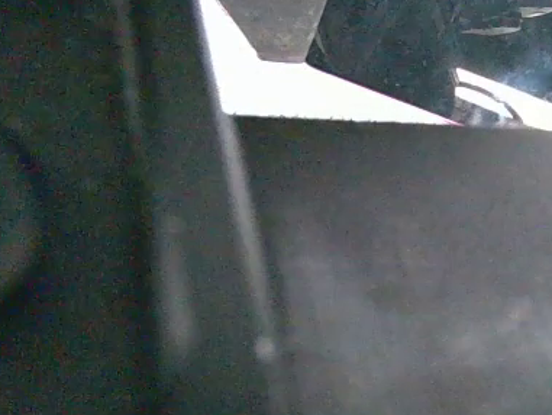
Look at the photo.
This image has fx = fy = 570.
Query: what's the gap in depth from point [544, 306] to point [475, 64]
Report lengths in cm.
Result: 17.6 cm.
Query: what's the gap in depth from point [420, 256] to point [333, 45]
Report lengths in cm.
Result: 18.7 cm.
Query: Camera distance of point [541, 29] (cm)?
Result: 20.0 cm.
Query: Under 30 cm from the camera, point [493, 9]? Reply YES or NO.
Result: YES.
